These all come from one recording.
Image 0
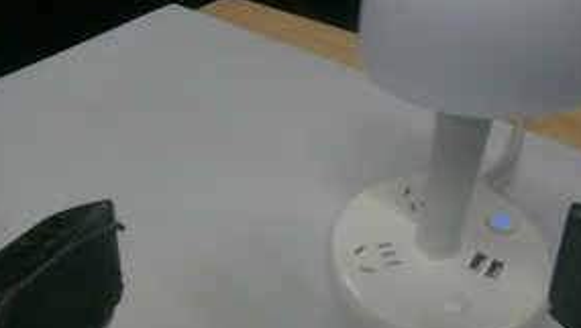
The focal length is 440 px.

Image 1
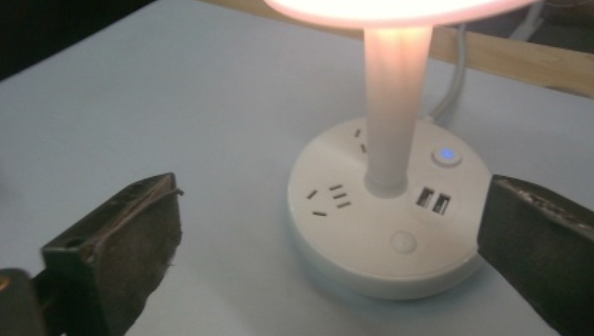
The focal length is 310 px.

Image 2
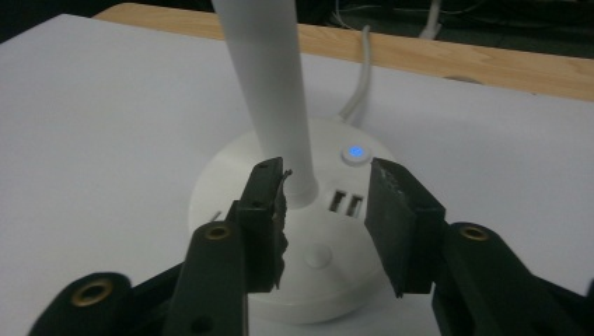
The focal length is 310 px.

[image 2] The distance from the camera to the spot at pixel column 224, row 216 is 15 centimeters.
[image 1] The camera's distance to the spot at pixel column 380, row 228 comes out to 16 centimeters.
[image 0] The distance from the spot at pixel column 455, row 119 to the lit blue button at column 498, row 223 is 10 centimeters.
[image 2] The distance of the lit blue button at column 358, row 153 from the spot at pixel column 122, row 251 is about 15 centimeters.
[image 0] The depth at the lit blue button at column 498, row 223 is 25 centimeters.
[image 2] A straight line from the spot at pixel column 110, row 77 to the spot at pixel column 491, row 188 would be 36 centimeters long.
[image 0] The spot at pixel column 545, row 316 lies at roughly 24 centimeters from the camera.
